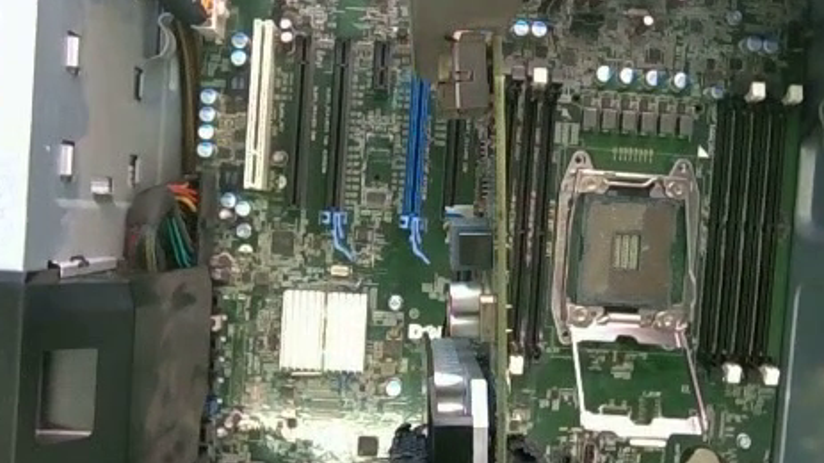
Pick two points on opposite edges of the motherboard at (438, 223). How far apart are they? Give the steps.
True size ≈ 31.1 cm
Edge pixels: (207, 208), (788, 248)
Apparent size = √((788 - 207)² + (248 - 208)²) = 582 px
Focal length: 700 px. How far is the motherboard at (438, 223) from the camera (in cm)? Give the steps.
Distance = focal length × true size / apparent size = 700 × 31.1 / 582 = 37.4 cm
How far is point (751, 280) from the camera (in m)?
0.38
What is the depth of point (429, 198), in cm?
37.1
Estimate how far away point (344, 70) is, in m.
0.37
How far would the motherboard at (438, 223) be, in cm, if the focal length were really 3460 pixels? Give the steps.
Distance = focal length × true size / apparent size = 3460 × 31.1 / 582 = 184.9 cm
